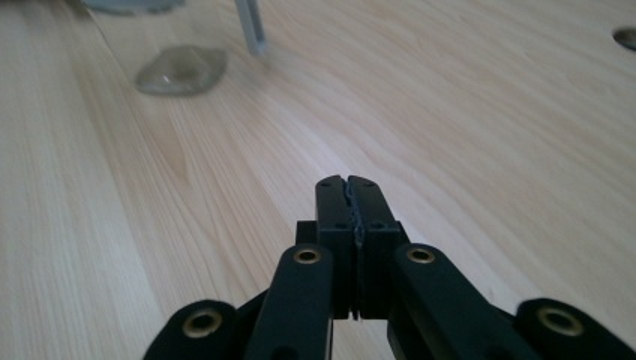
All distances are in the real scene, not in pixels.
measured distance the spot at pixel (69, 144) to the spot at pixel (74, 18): 18.4 centimetres
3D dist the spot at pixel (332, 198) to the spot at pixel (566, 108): 24.1 centimetres
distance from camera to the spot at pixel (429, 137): 22.7 centimetres
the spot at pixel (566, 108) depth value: 24.2 centimetres
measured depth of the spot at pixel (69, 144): 22.6 centimetres
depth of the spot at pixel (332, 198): 9.5 centimetres
